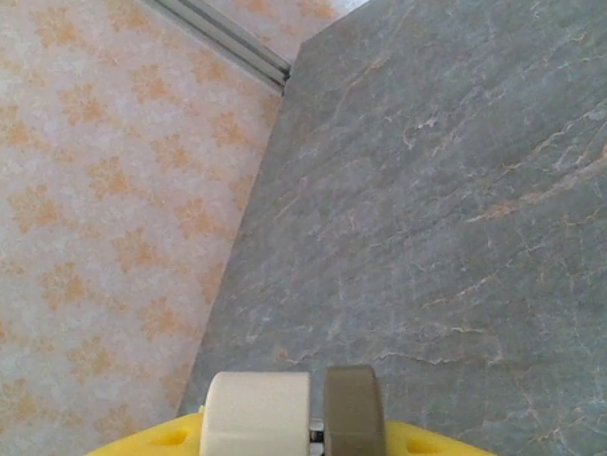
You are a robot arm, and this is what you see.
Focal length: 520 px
### How far into the scene is the point at 256,122, counting from the camera?
a: 17.2 in
b: 31.2 in
c: 56.7 in
b: 31.2 in

### Please identify which of the point at 421,420 and the point at 416,165 is nearest the camera.
a: the point at 416,165
b: the point at 421,420
b: the point at 421,420

### Range to the point at 129,269?
a: 12.7 in
b: 53.2 in
c: 26.0 in
d: 109.0 in
c: 26.0 in

### Does the point at 68,313 lie beyond 13 in of the camera?
a: No
b: Yes
b: Yes

### how far is it the point at 416,165 to the point at 68,313
a: 40.2 in
b: 26.3 in
c: 17.3 in
d: 61.3 in
c: 17.3 in

### Tell me how far it is between the point at 421,420 and the point at 256,122.
a: 22.1 in
b: 10.2 in
c: 4.7 in
a: 22.1 in

### Estimate how far from the lens the point at 417,20 is.
a: 4.9 in
b: 20.9 in
c: 10.1 in
b: 20.9 in

